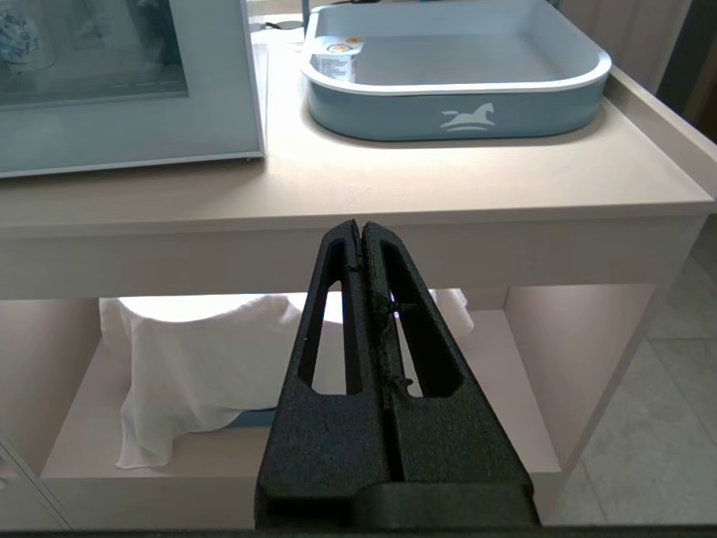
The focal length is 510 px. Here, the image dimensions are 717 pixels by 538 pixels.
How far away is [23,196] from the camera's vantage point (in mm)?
479

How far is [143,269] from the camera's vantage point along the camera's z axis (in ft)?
1.61

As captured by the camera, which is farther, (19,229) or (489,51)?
(489,51)

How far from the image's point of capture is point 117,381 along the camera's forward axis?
0.91 metres

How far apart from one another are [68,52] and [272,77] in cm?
29.9

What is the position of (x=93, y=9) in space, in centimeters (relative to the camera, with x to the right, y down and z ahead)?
(-22.0, -21.6, 41.0)

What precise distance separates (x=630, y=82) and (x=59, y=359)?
914 mm

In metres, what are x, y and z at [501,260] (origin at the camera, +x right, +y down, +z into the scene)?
(0.136, -0.009, 0.508)

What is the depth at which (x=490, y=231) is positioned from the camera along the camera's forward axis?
1.585 feet

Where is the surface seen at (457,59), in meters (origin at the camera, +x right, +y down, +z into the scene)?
(0.139, -0.299, 0.749)

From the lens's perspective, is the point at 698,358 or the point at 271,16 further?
the point at 698,358

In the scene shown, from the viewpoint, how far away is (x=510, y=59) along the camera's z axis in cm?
74.6

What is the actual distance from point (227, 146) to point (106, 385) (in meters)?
0.61

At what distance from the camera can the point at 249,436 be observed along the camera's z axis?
2.721 ft

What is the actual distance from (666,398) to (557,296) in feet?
2.66

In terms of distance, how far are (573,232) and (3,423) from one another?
30.44 inches

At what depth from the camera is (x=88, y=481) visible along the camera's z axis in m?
0.79

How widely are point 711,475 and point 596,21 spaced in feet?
3.40

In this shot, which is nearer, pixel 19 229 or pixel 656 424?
pixel 19 229

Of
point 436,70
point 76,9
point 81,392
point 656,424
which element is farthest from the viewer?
point 656,424

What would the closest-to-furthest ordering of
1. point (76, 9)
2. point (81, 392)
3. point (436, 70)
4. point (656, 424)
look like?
1. point (76, 9)
2. point (436, 70)
3. point (81, 392)
4. point (656, 424)

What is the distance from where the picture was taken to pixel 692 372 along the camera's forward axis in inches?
56.71

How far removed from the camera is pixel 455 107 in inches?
21.23
